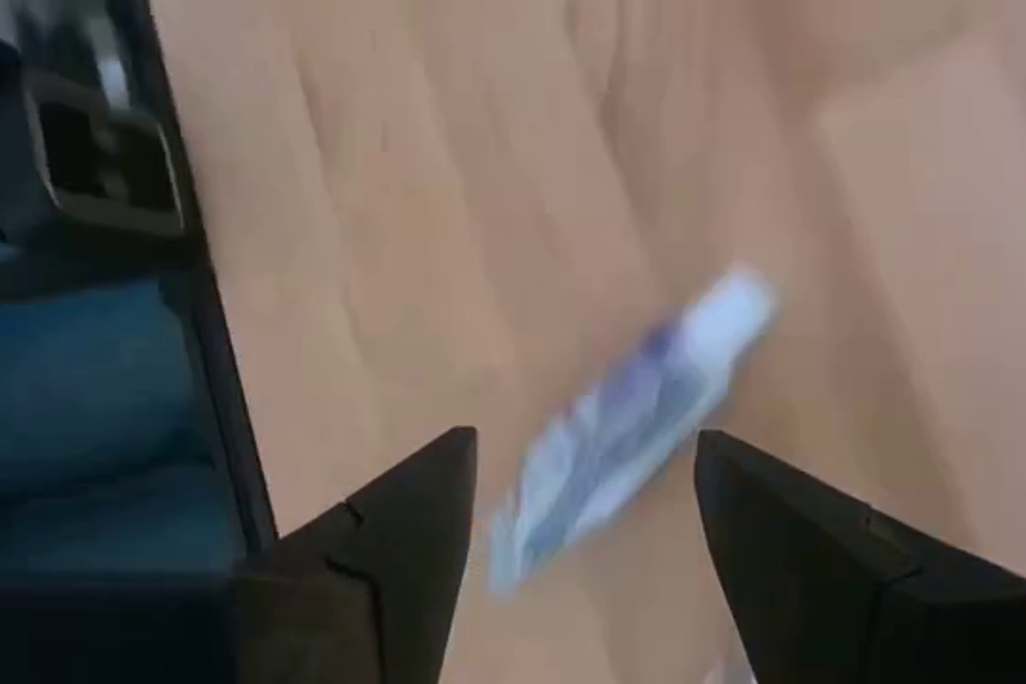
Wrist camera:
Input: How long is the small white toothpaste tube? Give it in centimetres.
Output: 11.2 cm
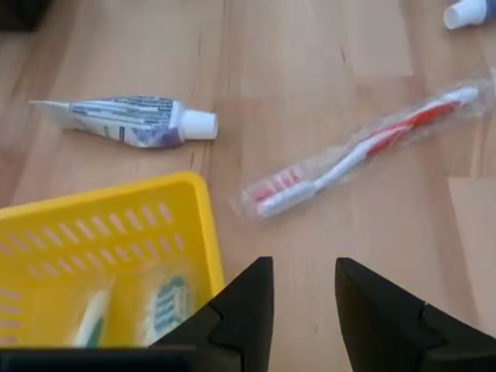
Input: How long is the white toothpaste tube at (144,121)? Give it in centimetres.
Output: 9.7 cm
